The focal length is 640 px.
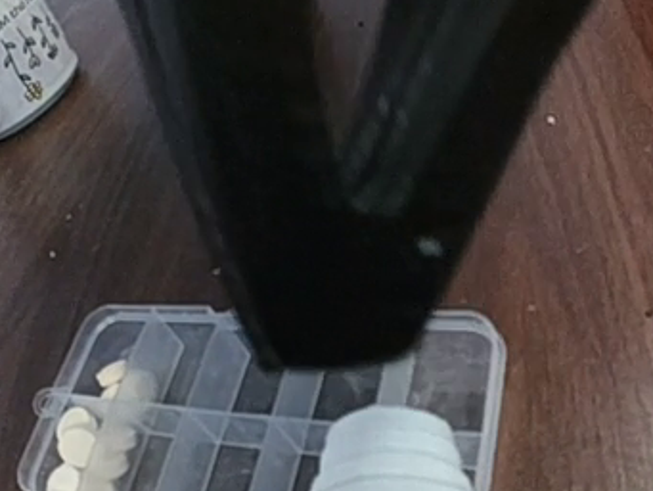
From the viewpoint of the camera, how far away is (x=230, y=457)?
164 millimetres

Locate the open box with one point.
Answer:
[487, 357]

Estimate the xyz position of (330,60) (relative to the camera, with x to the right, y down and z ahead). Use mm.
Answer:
(1, -86, 293)

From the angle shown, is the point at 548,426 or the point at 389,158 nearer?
the point at 389,158

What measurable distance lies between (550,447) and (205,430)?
0.092 m

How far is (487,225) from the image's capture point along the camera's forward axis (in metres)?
0.193

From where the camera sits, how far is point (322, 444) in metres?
0.158

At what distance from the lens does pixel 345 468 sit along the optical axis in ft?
0.321

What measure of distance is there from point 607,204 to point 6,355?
0.721ft

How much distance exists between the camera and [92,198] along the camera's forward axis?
276 mm

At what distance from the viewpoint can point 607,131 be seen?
20.6cm

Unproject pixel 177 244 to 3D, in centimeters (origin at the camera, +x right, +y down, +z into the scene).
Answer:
(-5.5, -0.1, 23.4)

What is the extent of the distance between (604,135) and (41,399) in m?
0.213

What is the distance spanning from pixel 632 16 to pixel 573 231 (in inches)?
5.30

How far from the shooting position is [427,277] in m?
0.061

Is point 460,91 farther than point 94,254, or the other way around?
point 94,254

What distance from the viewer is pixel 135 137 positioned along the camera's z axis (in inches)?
11.84

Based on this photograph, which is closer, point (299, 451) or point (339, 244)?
point (339, 244)
